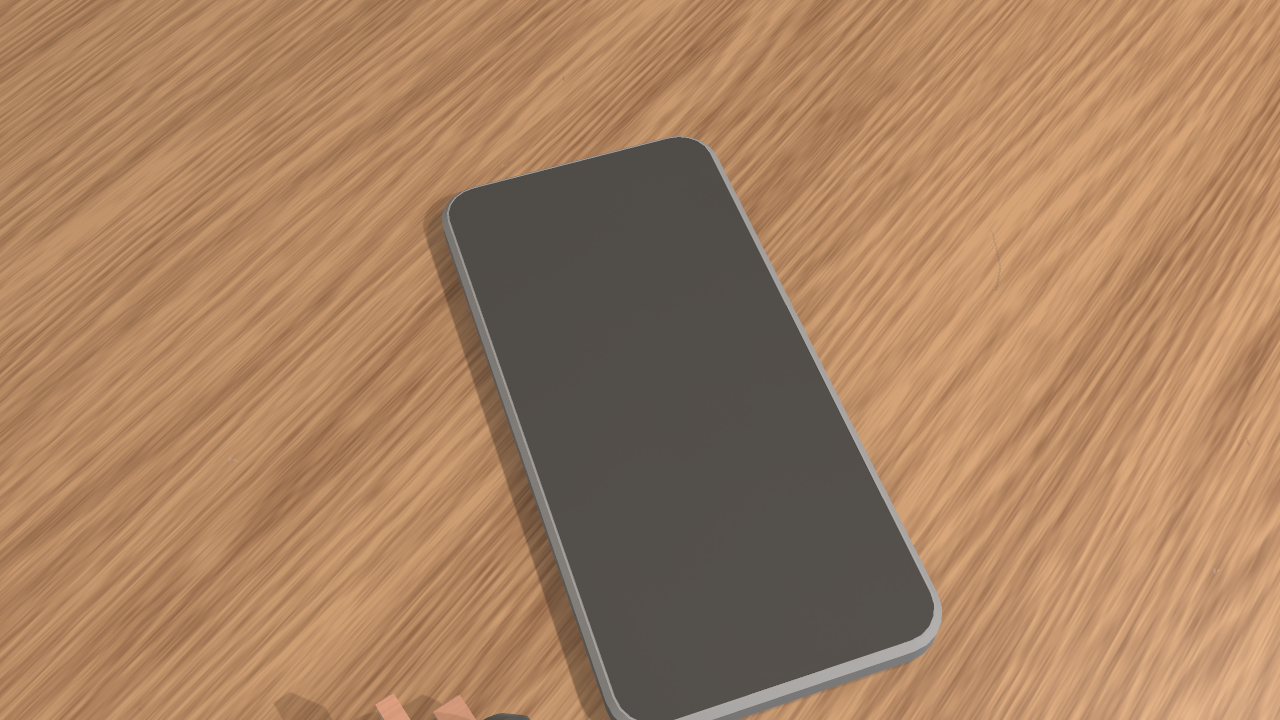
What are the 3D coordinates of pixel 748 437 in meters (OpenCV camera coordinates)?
(0.025, 0.018, 0.323)

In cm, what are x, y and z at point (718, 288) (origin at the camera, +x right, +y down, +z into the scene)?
(1.9, -1.8, 34.7)

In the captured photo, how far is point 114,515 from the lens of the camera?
0.321 metres

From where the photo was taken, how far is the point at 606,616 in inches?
11.73

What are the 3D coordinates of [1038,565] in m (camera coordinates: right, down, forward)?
(0.089, 0.046, 0.313)

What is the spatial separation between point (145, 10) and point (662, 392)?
20.7cm

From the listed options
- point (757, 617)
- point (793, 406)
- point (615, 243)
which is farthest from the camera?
point (615, 243)

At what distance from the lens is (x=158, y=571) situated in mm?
313

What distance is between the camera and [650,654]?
0.293 m

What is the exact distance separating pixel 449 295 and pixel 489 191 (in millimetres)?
30

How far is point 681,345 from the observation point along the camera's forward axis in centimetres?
33.8

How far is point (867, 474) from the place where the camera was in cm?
31.7

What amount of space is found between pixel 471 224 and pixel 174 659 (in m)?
0.128

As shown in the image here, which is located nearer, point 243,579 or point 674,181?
point 243,579

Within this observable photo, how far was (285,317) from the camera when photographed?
0.353 meters

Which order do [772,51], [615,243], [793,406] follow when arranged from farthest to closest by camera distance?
[772,51] → [615,243] → [793,406]

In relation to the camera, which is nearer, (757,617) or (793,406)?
(757,617)

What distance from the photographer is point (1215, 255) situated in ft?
1.191

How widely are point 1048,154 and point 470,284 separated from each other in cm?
16.1

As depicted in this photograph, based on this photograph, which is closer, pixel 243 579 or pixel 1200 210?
pixel 243 579

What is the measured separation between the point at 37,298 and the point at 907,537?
0.223 metres

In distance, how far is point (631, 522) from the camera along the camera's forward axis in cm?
31.1

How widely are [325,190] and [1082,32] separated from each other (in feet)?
0.726
